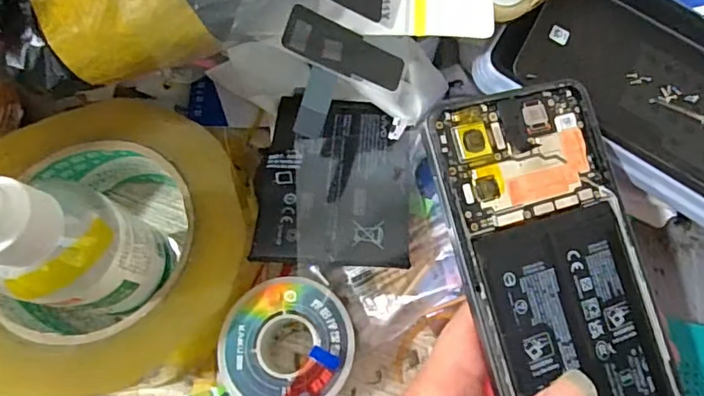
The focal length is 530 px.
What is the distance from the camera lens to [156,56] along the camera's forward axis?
187 millimetres

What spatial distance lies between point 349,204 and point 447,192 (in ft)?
0.172

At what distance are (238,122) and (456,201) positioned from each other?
126mm

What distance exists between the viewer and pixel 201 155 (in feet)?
0.751

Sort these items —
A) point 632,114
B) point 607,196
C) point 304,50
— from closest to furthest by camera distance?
point 304,50 → point 607,196 → point 632,114

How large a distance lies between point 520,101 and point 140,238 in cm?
15.5

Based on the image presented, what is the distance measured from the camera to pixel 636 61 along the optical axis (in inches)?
9.56

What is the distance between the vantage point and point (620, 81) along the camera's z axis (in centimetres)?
23.8

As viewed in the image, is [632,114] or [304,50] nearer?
[304,50]

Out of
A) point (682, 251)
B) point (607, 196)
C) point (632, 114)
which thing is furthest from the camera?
point (682, 251)

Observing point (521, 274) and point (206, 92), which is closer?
point (521, 274)

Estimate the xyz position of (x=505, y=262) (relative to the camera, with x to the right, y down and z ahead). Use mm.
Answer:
(57, 23, 196)

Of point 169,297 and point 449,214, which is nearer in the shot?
point 449,214

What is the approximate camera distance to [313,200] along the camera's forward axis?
233mm

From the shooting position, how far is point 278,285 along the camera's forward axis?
0.232m

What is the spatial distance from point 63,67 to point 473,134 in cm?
14.9

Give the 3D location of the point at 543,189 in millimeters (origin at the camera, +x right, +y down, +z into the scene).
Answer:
(75, -4, 204)

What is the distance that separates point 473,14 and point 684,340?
0.176 meters

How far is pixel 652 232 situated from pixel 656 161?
0.159 ft

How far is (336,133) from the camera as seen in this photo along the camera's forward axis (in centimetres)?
25.3

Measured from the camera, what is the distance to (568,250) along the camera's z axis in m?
0.202

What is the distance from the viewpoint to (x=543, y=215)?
0.671ft

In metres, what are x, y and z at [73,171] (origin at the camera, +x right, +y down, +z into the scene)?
(-0.125, -0.013, 0.247)
